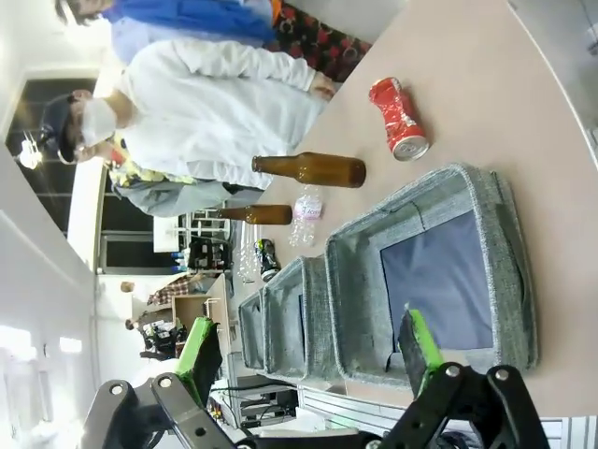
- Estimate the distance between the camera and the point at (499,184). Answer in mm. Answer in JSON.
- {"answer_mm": 313}
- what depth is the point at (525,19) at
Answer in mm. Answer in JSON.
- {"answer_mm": 266}
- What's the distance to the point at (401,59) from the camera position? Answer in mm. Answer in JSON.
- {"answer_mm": 473}
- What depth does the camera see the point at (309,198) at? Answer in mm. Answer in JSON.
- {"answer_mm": 701}
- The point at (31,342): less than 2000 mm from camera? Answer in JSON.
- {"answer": false}
